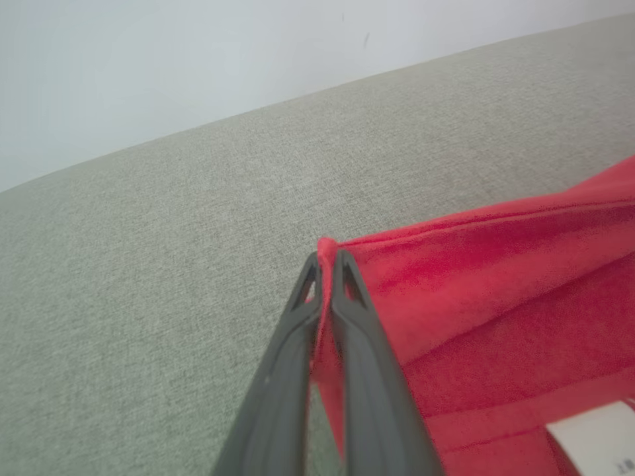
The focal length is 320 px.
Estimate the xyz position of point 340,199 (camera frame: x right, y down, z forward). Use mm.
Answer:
(13, -21, 180)

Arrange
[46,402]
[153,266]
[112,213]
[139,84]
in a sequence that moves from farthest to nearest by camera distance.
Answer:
[139,84]
[112,213]
[153,266]
[46,402]

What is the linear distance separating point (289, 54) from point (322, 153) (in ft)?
1.064

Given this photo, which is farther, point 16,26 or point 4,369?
point 16,26

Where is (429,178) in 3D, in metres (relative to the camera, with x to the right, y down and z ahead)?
(0.064, -0.034, 0.181)

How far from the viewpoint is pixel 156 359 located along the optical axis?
0.132 m

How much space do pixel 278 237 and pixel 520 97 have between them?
209mm

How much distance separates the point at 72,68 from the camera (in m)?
0.399

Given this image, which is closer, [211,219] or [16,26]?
[211,219]

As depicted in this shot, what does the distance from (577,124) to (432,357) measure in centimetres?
18.8

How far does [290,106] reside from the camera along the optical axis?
304 millimetres

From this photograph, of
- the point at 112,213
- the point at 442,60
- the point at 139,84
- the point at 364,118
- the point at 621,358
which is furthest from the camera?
the point at 139,84

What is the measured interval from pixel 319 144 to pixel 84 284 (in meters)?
0.167

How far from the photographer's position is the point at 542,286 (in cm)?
12.6

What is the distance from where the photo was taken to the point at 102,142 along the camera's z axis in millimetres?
459

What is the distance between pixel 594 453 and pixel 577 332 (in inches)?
1.75

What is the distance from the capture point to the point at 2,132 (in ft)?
1.352

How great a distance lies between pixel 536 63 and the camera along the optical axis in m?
0.281

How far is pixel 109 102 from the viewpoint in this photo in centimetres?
43.3

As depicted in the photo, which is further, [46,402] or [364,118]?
[364,118]

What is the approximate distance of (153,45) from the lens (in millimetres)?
412

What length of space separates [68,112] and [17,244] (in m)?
0.297

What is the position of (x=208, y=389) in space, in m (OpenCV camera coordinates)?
(-0.042, 0.058, 0.120)
